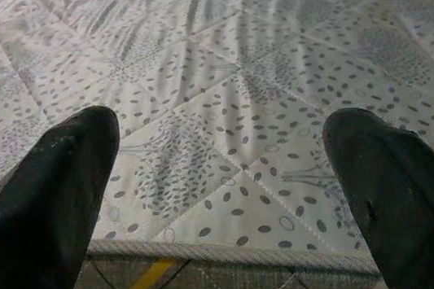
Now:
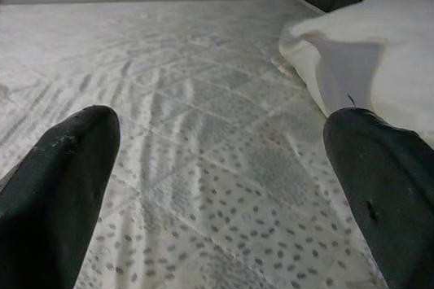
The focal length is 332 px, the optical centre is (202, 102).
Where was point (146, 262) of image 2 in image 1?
[256, 127]
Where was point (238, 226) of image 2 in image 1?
[352, 100]
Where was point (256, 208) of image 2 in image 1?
[370, 85]
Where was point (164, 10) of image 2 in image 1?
out of view
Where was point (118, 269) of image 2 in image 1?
[228, 131]
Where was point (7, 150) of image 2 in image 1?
[104, 31]
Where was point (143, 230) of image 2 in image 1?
[249, 100]
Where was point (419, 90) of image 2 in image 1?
out of view
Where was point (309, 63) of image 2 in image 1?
out of view
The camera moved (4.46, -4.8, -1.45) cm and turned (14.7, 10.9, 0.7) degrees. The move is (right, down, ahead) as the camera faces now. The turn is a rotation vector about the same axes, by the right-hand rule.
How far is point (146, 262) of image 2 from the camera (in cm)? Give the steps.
Match in image 1: (256, 127)
Lens distortion: small
With the camera's turn undone = (256, 127) rotated by (-14.7, -10.9, -0.7) degrees = (194, 215)
Shift in x = 194 - 146 = 48 px
Pixels from centre = 194 - 202 = -8 px
Depth = (focal length * move right - pixels from centre * move ahead) / shift = (332 * 4.46 - (-8) * (-1.45)) / 48 = (1480.72 - 11.6) / 48 = 1469.12 / 48 = 30.6 cm
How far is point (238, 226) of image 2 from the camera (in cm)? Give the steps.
Match in image 1: (352, 100)
Lens distortion: small
With the camera's turn undone = (352, 100) rotated by (-14.7, -10.9, -0.7) degrees = (285, 183)
Shift in x = 285 - 238 = 47 px
Pixels from centre = 285 - 202 = 83 px
Depth = (focal length * move right - pixels from centre * move ahead) / shift = (332 * 4.46 - 83 * (-1.45)) / 47 = (1480.72 - (-120.35)) / 47 = 1601.07 / 47 = 34.1 cm
